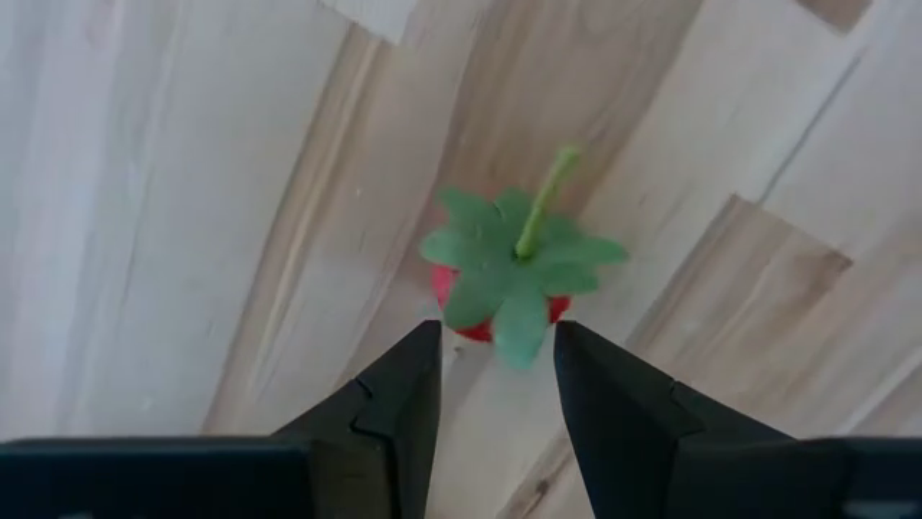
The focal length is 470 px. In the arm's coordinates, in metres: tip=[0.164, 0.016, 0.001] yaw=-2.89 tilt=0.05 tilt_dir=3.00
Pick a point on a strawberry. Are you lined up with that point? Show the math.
Strawberry: pixel (504, 281)
Where the gripper would land: (507, 345)
Offset right in the picture ≈ 0.000 m
Offset up in the picture ≈ 0.015 m
Picture right, in the arm's axes = (cos(yaw), sin(yaw)) = (cos(-2.89), sin(-2.89)) = (-0.969, -0.249)
Picture up, in the arm's axes = (-sin(yaw), cos(yaw)) = (0.249, -0.969)
Move = offset right · picture right + offset up · picture up = 0.000 · (-0.969, -0.249) + 0.015 · (0.249, -0.969) = (0.004, -0.015) m
Target = tip + move = (0.164, 0.016) + (0.004, -0.015) = (0.168, 0.001) m
Distance to move = √(0.004² + (-0.015)²) = 0.016 m
Lined up (within 0.02 m)? 0.016 < 0.02, so yes
